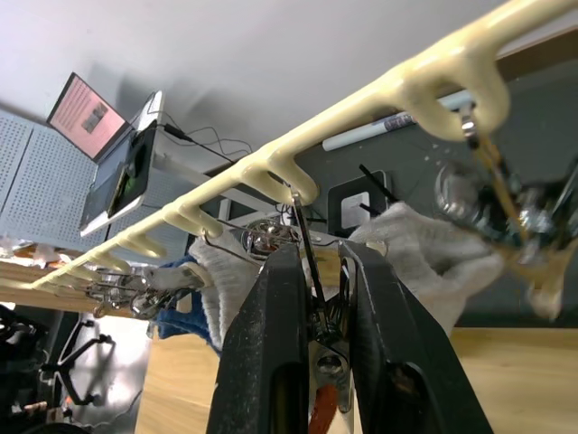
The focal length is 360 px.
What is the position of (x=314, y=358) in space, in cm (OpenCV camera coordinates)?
(0.6, 3.3, 7.9)

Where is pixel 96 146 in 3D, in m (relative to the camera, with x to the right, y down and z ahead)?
(-0.671, -0.235, 1.213)

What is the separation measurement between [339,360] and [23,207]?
163.9 cm

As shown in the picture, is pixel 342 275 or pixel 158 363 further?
pixel 158 363

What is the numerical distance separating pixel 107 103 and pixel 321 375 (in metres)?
1.204

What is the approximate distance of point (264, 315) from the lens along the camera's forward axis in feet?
0.219

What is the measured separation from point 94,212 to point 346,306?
1274mm

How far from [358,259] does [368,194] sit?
40.98 inches

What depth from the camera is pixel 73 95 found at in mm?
1086

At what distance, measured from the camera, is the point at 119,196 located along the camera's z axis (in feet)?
3.435

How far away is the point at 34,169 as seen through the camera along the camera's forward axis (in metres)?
1.371

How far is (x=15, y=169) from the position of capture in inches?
52.40

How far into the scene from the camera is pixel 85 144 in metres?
1.225

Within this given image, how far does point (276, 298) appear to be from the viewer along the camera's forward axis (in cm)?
7.0

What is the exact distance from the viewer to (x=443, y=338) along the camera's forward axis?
0.214ft

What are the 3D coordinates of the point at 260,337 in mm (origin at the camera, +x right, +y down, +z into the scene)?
(-5, 22, 63)

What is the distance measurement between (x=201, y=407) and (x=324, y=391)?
1.720 ft

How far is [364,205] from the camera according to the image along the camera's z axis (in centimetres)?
107.6
